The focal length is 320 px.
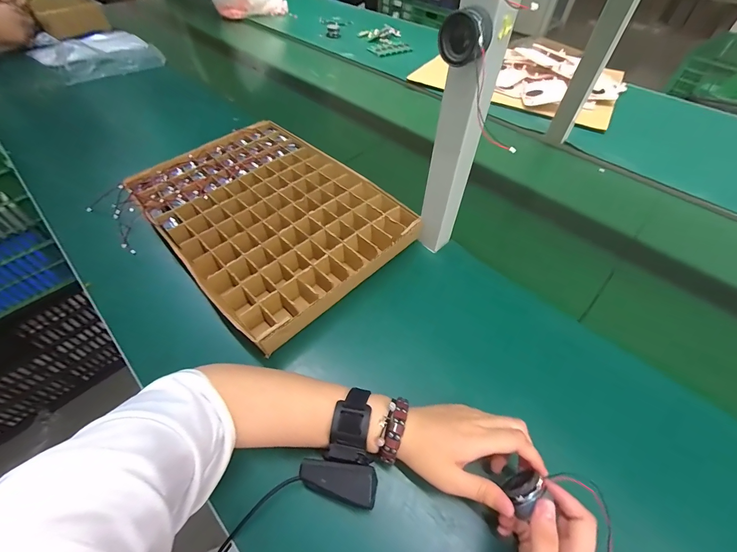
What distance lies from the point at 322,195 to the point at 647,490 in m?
0.546

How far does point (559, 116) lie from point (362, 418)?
0.688 m

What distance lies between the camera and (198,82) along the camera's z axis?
1.329 m

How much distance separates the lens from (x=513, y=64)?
0.821 m

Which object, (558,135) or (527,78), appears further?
(527,78)

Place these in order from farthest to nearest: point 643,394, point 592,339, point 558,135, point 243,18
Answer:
point 243,18 > point 558,135 > point 592,339 > point 643,394

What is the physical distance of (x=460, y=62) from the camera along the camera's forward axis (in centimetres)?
28.3

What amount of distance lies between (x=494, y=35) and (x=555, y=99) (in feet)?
1.886

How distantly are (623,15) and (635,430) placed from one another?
2.002 feet

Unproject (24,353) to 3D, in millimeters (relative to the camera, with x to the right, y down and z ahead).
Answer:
(-983, 223, 916)

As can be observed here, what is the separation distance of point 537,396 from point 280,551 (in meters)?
0.359

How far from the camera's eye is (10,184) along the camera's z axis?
72.5 centimetres

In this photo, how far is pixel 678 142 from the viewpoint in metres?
0.731

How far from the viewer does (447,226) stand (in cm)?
47.0

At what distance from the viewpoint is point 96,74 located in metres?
0.879

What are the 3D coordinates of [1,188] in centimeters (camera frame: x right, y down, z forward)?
(-83.4, -19.9, 72.9)

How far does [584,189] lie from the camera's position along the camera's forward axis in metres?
0.690

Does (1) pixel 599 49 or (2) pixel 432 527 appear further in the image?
(1) pixel 599 49

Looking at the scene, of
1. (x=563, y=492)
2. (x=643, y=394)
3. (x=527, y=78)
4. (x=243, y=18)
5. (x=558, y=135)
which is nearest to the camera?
(x=563, y=492)

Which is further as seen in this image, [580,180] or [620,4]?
[580,180]

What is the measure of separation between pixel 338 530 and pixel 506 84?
3.074 feet

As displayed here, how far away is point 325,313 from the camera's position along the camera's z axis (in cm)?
43.4

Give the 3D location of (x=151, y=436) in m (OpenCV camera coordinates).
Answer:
(-0.158, 0.118, 0.234)
